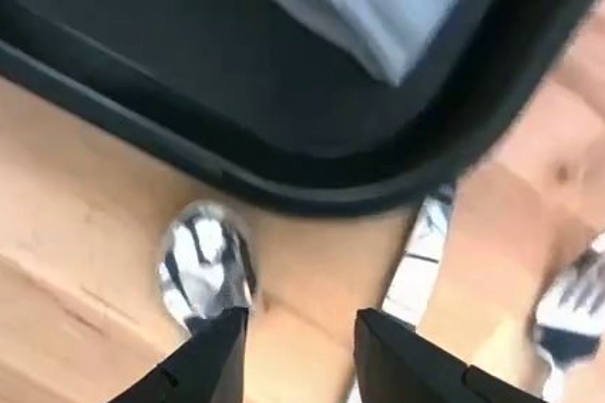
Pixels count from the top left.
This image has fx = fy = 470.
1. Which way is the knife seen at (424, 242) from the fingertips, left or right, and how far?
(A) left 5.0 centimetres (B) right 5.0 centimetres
(B) right 5.0 centimetres
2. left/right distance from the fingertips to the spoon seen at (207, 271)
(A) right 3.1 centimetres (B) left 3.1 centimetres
(B) left 3.1 centimetres
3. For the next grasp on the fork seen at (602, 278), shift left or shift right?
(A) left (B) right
(B) right
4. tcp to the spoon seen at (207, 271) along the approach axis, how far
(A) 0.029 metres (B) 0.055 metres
(B) 0.055 metres
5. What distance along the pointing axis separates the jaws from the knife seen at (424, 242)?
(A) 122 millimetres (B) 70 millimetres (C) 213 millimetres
(B) 70 millimetres
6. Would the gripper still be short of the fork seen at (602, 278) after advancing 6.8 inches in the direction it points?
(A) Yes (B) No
(B) No
